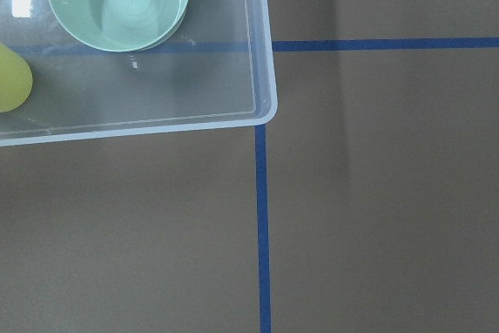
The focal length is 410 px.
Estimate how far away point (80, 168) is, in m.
0.376
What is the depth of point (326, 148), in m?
0.388
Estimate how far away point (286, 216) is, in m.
0.383
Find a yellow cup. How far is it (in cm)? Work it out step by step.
Location: (15, 79)
Endpoints: (14, 52), (14, 108)
Size in pixels = 108 - 52 = 56 px
Real size ≈ 4.9 cm
Distance from the camera = focal length × real size / size in pixels = 410 × 4.9 / 56 = 35.9 cm
